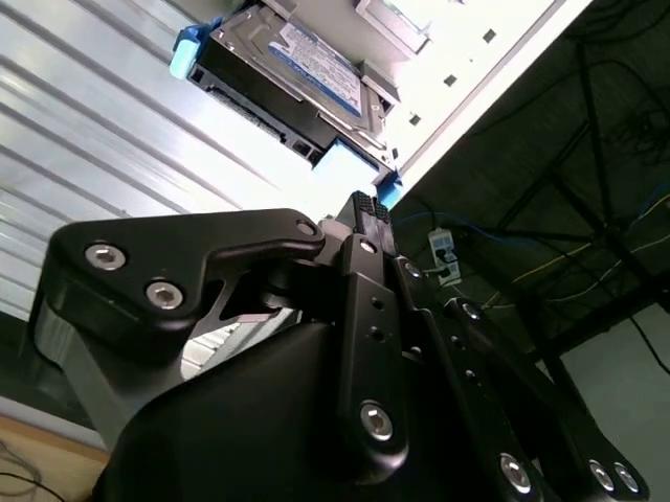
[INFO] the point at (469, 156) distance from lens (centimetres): 123
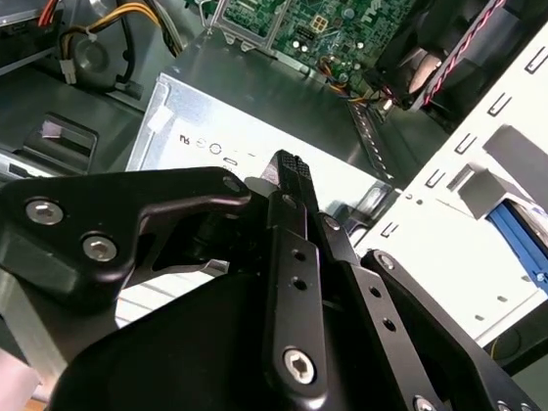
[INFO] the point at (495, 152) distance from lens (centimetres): 36
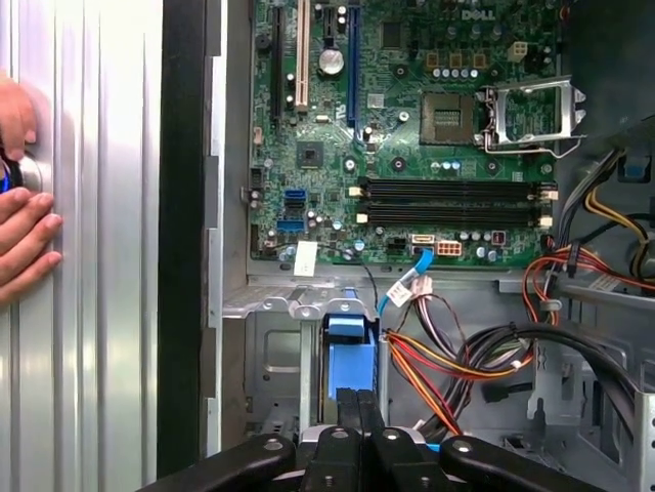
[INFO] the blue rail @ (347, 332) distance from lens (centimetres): 18
